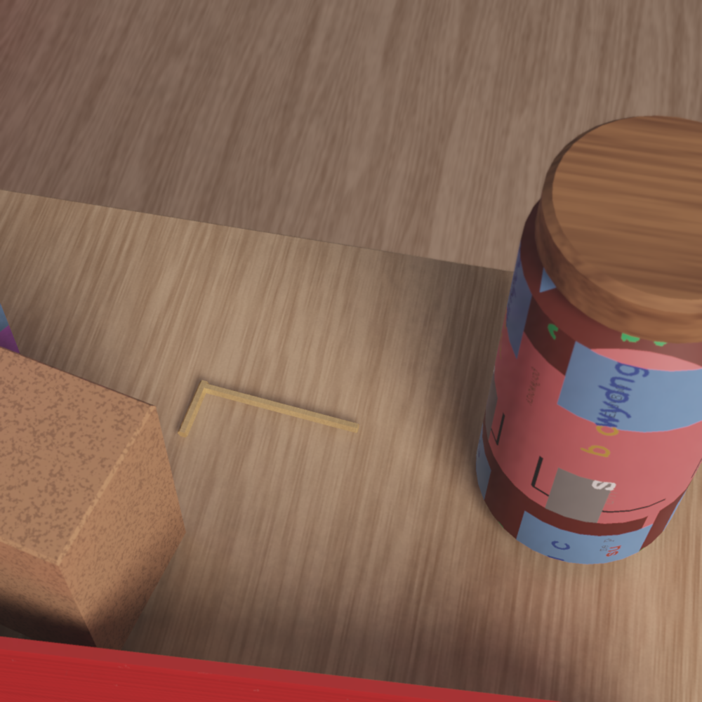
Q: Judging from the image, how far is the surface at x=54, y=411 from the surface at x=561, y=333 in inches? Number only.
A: 4.9
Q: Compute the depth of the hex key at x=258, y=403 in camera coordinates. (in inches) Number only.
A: 14.8
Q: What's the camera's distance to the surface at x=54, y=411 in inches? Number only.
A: 11.5
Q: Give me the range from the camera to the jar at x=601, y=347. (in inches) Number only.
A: 10.2
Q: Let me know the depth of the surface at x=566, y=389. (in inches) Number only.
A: 11.0
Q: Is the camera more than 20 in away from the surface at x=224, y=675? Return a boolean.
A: False
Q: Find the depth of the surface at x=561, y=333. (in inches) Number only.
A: 10.4
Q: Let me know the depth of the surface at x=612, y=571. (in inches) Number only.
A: 13.8
